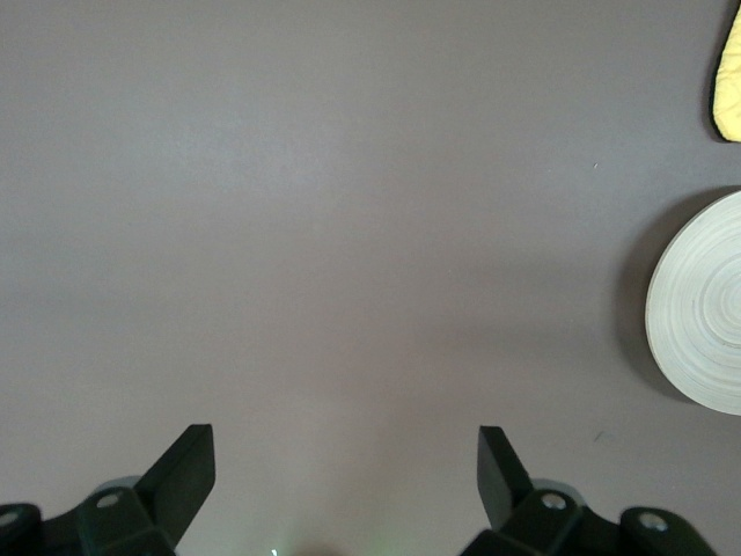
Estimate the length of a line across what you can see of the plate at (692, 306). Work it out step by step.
Real span ~ 23.8 cm
Opposite edges: (693, 219), (693, 399)
Apparent span = 399 - 219 = 180 px
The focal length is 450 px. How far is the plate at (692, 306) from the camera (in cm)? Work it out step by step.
Depth = focal length * real span / apparent span = 450 * 23.8 / 180 = 59.5 cm
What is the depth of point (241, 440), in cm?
65.9
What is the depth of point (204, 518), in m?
0.685
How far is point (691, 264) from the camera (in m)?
0.565
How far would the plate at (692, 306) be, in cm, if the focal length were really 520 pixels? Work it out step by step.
Depth = focal length * real span / apparent span = 520 * 23.8 / 180 = 68.8 cm
